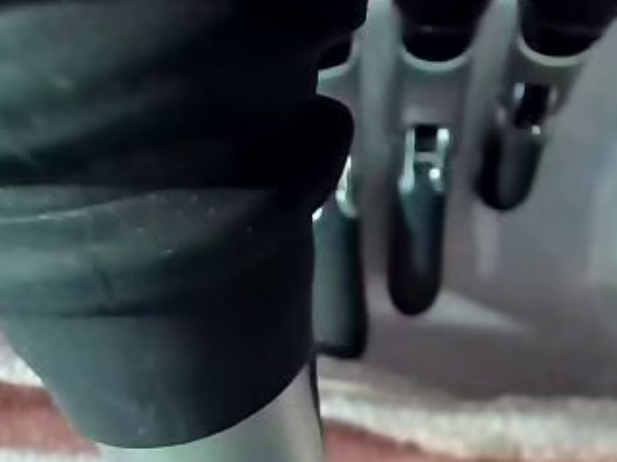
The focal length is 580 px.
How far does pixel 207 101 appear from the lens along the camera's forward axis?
5.3 cm

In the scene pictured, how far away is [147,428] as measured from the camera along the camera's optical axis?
0.07 metres

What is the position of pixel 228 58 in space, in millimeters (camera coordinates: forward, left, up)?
(52, 7, 15)

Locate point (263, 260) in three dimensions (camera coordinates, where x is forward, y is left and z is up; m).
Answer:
(0.062, 0.005, -0.003)

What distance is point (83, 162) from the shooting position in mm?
54

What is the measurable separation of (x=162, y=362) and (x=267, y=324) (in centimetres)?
1.2

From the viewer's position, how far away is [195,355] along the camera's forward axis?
0.07 m

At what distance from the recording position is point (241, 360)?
0.07 m

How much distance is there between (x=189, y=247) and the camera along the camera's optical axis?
58 mm

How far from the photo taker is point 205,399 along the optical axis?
0.07 m

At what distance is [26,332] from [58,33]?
30 mm

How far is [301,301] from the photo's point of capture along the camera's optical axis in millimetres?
71

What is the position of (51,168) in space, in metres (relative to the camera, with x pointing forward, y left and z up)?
(0.055, 0.022, 0.005)

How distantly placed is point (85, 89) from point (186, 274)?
0.061ft

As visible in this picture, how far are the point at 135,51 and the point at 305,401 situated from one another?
0.05m

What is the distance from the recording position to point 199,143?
0.177 feet
